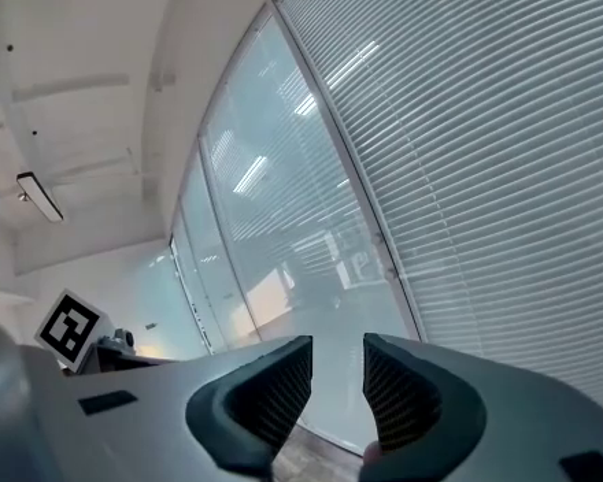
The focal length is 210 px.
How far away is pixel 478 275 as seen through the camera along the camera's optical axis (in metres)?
0.386

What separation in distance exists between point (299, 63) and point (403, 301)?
0.900 m

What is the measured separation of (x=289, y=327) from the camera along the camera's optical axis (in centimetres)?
104.5

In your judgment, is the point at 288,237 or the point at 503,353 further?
the point at 288,237

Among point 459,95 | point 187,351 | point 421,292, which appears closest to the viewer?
point 459,95

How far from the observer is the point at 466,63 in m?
0.289

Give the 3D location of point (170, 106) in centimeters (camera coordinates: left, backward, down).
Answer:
(98.8, -125.9, -96.1)

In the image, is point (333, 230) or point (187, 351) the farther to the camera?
point (187, 351)

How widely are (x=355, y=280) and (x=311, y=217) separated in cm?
27.6

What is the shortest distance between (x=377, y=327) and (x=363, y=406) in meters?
0.490

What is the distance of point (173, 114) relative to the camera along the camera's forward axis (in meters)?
1.330

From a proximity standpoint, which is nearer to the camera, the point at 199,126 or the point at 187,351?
the point at 199,126

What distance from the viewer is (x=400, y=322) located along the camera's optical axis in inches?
22.12

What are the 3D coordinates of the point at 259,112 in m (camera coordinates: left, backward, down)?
(0.207, -0.867, -0.584)

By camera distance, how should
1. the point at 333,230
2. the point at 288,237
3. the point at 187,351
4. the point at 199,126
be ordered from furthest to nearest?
the point at 187,351 > the point at 199,126 > the point at 288,237 > the point at 333,230

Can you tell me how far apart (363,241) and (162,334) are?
4.325 metres

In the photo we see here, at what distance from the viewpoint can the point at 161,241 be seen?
12.301 ft

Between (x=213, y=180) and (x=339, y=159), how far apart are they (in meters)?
1.094

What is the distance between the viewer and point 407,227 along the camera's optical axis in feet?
1.650

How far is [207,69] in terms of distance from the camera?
102.2 cm

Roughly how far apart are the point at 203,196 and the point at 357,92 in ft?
4.755

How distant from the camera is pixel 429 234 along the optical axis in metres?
0.462

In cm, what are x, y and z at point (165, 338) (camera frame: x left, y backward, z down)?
(257.9, -341.8, 179.9)
